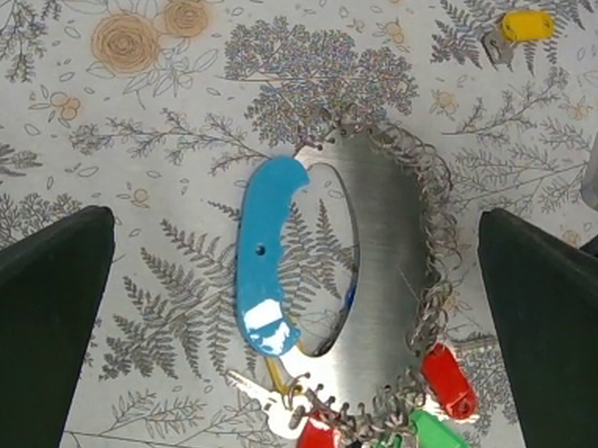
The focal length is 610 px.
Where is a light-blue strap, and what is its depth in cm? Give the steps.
Position in the image: (266, 329)
Opposite edges: (264, 354), (276, 157)
Apparent size = √((276 - 264)² + (354 - 157)²) = 197 px
Physical size ≈ 11.3 cm
Depth = focal length · physical size / apparent size = 610 · 11.3 / 197 = 35.0 cm
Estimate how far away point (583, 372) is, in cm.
9.6
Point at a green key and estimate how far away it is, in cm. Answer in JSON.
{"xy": [440, 440], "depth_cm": 35.7}
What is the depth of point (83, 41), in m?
0.357
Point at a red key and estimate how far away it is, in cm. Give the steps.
Position in the image: (440, 368)
Opposite edges: (430, 349), (468, 417)
Apparent size = √((468 - 430)² + (417 - 349)²) = 78 px
Physical size ≈ 4.6 cm
Depth = focal length · physical size / apparent size = 610 · 4.6 / 78 = 36.0 cm
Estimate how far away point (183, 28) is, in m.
0.376
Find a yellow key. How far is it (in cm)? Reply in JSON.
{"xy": [525, 24], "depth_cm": 44.5}
